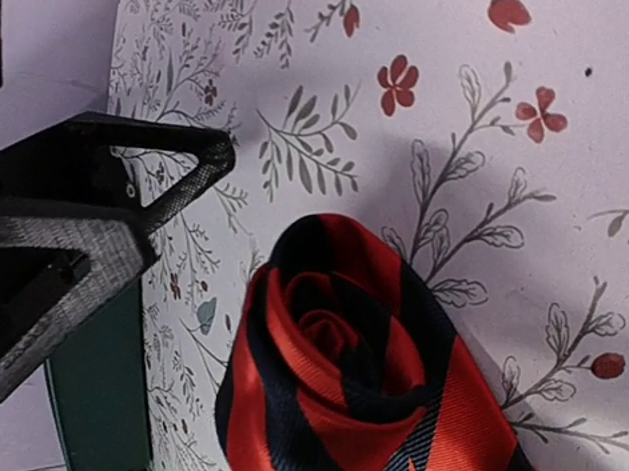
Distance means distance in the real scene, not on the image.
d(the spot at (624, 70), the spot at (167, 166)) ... 259 millimetres
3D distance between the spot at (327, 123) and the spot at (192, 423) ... 226 millimetres
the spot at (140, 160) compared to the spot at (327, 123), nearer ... The spot at (327, 123)
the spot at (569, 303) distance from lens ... 87 millimetres
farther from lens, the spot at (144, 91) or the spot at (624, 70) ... The spot at (144, 91)
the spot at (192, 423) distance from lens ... 280 millimetres
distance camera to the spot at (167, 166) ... 280 millimetres
